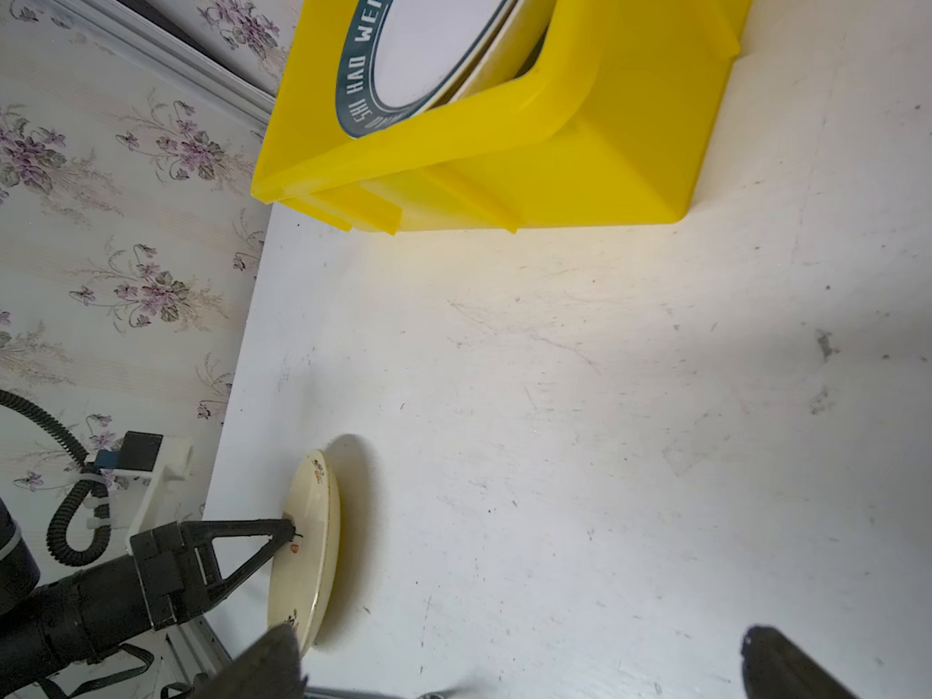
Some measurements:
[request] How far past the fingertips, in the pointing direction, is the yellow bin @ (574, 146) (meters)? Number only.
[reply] 0.109
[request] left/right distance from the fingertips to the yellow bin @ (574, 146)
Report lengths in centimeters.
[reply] right 2.1
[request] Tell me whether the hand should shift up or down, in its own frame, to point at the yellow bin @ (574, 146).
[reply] up
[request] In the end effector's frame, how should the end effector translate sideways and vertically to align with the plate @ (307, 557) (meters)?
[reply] left 0.173, down 0.203
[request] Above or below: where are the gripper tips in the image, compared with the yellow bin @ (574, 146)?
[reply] below
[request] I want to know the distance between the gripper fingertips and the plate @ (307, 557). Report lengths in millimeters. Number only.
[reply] 346
